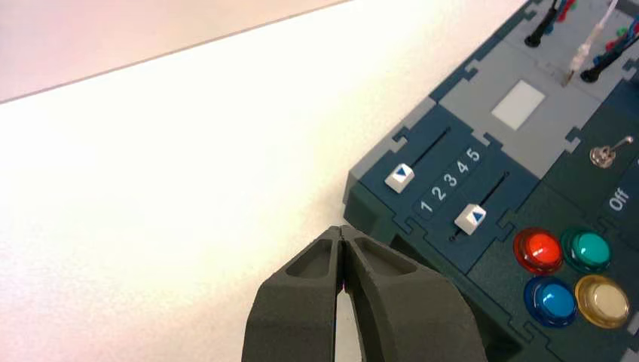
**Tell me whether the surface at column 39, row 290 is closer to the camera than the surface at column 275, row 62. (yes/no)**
yes

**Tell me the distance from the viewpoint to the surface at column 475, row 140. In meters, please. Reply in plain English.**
0.260 meters, roughly.

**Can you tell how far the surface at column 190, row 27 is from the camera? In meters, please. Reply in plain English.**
The surface at column 190, row 27 sits about 0.414 meters away.

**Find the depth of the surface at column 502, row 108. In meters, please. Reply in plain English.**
0.271 meters.

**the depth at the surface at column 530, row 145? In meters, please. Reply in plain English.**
It's 0.258 meters away.

